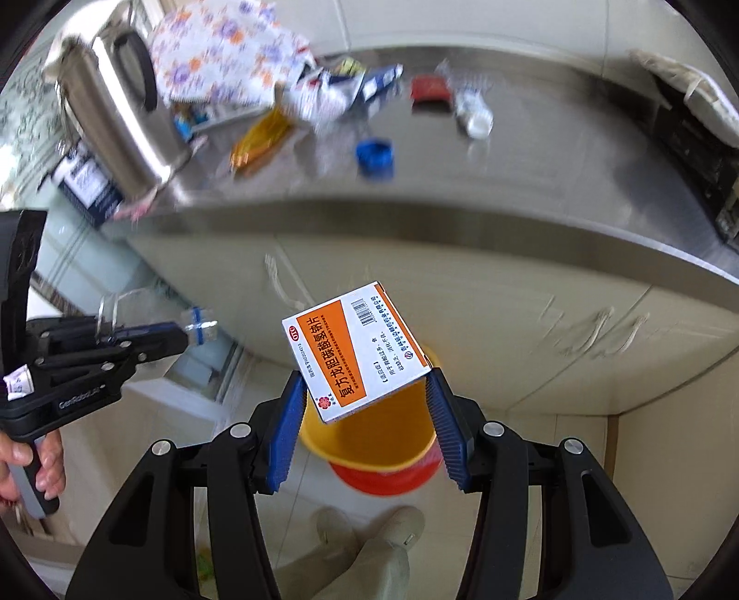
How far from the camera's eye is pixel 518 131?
0.755 feet

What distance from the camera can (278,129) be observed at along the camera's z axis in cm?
30.1

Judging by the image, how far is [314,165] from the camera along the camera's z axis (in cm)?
24.1

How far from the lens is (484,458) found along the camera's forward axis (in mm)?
67

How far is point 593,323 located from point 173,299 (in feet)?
3.09

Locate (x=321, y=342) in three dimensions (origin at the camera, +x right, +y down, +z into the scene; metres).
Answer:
(-0.020, 0.016, 0.115)

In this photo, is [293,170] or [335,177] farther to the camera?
[293,170]

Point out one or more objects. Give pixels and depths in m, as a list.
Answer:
- steel countertop (530, 184): 0.181 m

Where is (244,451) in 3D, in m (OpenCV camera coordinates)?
(-0.035, 0.042, 0.067)

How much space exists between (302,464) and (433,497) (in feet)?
1.39

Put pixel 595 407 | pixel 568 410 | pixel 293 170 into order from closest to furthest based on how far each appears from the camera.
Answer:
pixel 293 170
pixel 595 407
pixel 568 410

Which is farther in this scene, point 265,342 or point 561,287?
point 265,342

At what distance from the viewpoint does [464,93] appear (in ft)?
0.92

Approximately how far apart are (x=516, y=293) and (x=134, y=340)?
1.067ft

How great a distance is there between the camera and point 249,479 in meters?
0.06

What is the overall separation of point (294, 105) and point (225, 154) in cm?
13.4

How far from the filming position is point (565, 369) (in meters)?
0.39

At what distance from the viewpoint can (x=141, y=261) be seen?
1.854 ft
